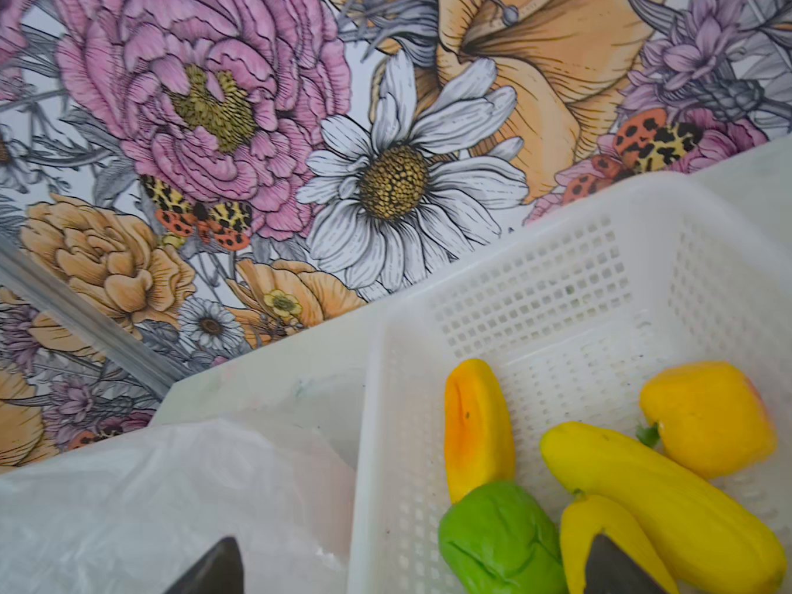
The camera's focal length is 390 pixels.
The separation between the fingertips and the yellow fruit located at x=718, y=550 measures 17.5 cm.
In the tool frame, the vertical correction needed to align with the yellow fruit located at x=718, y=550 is 7.9 cm down.
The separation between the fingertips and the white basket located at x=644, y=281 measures 31.5 cm.
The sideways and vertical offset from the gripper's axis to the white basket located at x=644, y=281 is 19.6 cm right and 2.4 cm down.
